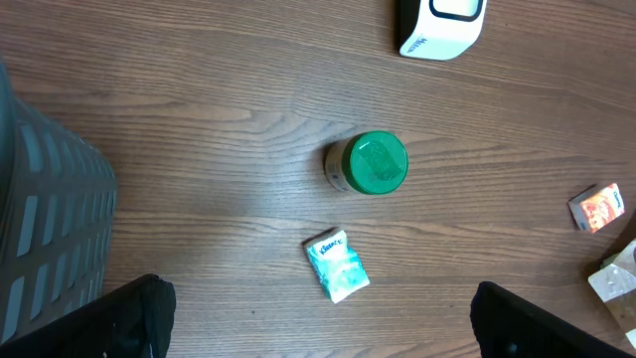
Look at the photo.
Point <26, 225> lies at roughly 14.0 cm from the camera.
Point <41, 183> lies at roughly 15.4 cm from the camera.
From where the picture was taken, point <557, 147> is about 50.5 cm away.
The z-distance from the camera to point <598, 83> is 53.0 cm.
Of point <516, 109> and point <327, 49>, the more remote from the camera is point <516, 109>.
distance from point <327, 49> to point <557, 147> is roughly 39.8 cm
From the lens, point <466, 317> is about 45.6 cm away.
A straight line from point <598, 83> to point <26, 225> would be 73.2 cm long.
